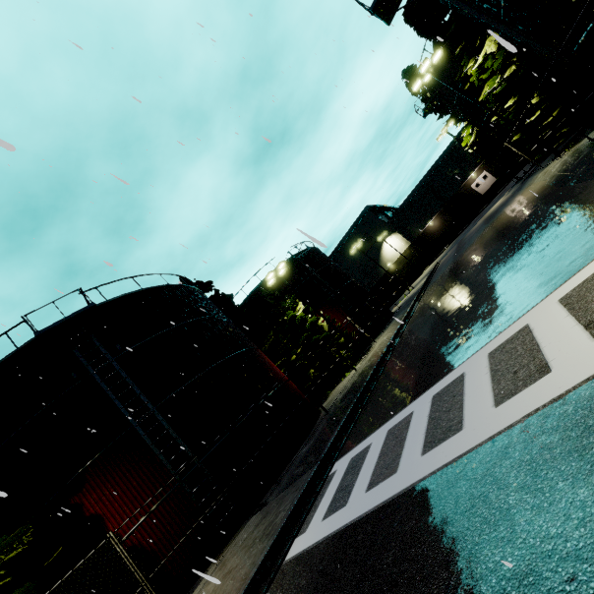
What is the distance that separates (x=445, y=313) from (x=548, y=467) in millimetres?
10056

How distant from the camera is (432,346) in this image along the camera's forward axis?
32.2 ft

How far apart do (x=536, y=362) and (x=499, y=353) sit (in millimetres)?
1206

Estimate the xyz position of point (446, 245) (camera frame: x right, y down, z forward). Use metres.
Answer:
(27.50, -9.45, 58.10)

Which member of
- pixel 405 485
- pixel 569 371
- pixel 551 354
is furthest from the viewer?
pixel 405 485

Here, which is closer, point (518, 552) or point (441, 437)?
point (518, 552)

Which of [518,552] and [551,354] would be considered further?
[551,354]

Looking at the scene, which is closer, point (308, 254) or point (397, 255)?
point (308, 254)

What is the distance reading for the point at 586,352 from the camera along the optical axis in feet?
11.9

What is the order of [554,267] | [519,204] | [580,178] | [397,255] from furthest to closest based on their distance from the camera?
[397,255] → [519,204] → [580,178] → [554,267]

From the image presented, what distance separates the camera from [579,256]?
5842mm

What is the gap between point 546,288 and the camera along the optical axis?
5964 millimetres

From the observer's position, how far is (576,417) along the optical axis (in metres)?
3.02

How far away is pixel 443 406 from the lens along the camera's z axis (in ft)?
18.7

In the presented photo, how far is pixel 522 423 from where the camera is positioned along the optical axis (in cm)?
359

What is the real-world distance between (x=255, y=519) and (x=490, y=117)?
33.5 m

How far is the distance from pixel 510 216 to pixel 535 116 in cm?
629

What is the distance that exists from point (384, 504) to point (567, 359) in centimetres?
319

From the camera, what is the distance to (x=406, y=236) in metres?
57.9

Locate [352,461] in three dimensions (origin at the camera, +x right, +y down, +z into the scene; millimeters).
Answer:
(1338, 3953, 7588)

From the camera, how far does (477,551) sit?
2782 millimetres

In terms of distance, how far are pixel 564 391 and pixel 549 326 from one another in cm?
171

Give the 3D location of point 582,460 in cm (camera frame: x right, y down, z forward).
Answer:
(234, 134, 262)
